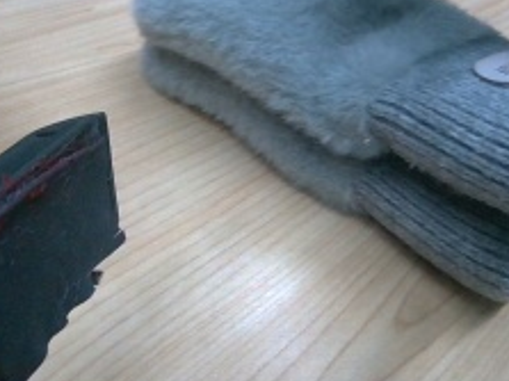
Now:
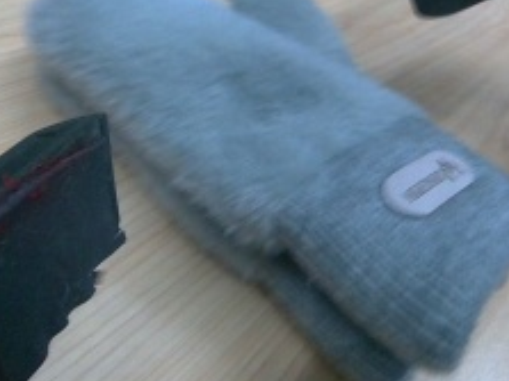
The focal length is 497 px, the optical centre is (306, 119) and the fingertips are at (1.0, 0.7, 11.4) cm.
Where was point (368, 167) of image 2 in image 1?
[458, 58]
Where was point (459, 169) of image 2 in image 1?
out of view
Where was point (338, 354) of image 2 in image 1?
[450, 252]
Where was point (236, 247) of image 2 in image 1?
[334, 161]
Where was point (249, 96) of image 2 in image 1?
[337, 22]
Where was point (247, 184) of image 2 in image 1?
[341, 89]
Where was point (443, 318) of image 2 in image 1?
out of view
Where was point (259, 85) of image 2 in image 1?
[345, 11]
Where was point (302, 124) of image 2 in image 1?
[389, 35]
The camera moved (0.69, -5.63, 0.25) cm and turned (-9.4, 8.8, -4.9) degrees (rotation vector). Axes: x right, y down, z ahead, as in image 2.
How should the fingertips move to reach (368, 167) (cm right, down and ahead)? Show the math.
In image 1: (458, 58)
Lens distortion: small
Corrected for the turn = (458, 58) rotated by (9.4, -8.8, 4.9) degrees = (389, -13)
Disparity in y = -13 - 167 = -180 px
Pixels from centre = -13 - 119 = -132 px
Depth = (focal length × move down - pixels from centre × move ahead) / disparity = (497 × (-5.63) - (-132) × 0.25) / (-180) = (-2798.11 - (-33)) / (-180) = -2765.11 / (-180) = 15.4 cm
Right of the camera = (x - centre x) × depth / focal length = (368 - 306) × 15.4 / 497 = 1.9 cm
Down from the camera = (y - centre y) × depth / focal length = (167 - 119) × 15.4 / 497 = 1.5 cm
From the fingertips = (right, down, depth) - fingertips = (1.9, 1.5, 15.4) - (1.0, 0.7, 11.4) = (0.9, 0.8, 4.0) cm
Would the fingertips close on that exact spot? no
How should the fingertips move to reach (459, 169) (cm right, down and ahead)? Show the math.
In image 1: out of view, so can't triangulate
Depth by eye ≈ 16.3 cm
Right of the camera = (x - centre x) × depth / focal length = (459 - 306) × 16.3 / 497 = 5.0 cm
Down from the camera = (y - centre y) × depth / focal length = (169 - 119) × 16.3 / 497 = 1.6 cm
From the fingertips = (right, down, depth) - fingertips = (5.0, 1.6, 16.3) - (1.0, 0.7, 11.4) = (4.0, 0.9, 4.9) cm
Would the fingertips close on that exact spot? no
